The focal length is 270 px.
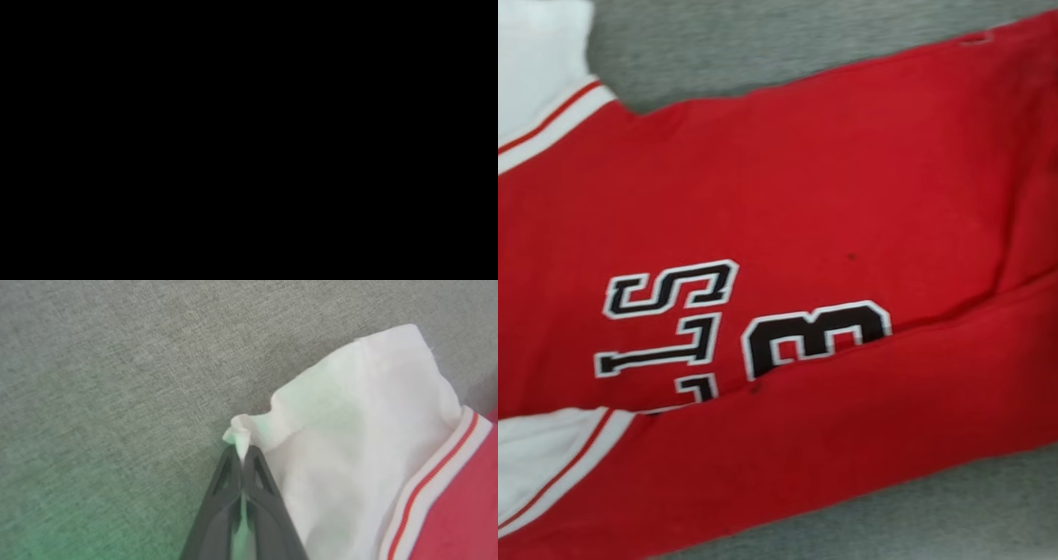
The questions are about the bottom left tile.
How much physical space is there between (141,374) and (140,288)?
3.8 centimetres

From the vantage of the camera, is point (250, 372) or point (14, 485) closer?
point (14, 485)

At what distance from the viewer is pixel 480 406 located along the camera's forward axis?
0.165 m

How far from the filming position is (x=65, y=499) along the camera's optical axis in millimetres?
90

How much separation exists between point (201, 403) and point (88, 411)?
41mm

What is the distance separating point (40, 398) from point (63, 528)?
0.150 ft

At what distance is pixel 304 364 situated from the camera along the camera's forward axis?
0.125m

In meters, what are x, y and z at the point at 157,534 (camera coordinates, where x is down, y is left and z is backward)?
(0.041, 0.033, -0.097)

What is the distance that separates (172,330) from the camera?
109 millimetres

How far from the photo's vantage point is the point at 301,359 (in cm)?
12.5

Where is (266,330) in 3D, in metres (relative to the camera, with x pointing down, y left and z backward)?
(-0.041, -0.008, -0.122)

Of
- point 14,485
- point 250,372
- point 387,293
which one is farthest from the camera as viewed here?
point 387,293

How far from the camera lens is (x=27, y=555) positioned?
8.5cm

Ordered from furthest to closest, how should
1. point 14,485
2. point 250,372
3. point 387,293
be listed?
1. point 387,293
2. point 250,372
3. point 14,485

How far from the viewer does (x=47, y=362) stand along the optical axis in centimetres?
9.4

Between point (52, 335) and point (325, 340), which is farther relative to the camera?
point (325, 340)

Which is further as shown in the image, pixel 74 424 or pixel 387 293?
pixel 387 293

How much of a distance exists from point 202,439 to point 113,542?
0.047m

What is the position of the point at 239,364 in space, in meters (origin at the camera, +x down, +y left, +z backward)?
(-0.024, 0.004, -0.115)

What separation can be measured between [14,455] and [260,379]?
0.306 ft

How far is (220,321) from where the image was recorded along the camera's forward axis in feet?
0.380

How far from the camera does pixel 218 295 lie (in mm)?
118

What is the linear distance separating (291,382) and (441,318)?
12.4 centimetres
